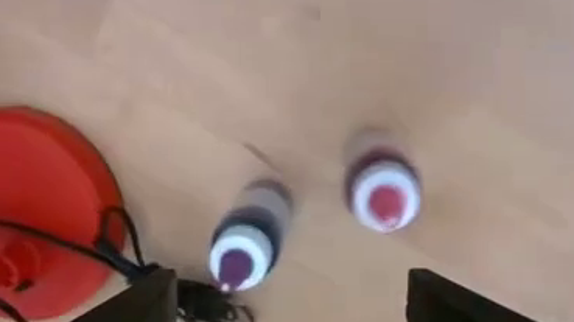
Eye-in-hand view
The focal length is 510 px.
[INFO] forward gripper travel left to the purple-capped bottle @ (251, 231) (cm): 13
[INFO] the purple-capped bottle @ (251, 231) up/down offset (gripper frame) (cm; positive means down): +4
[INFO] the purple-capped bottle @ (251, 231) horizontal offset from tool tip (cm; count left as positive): +1
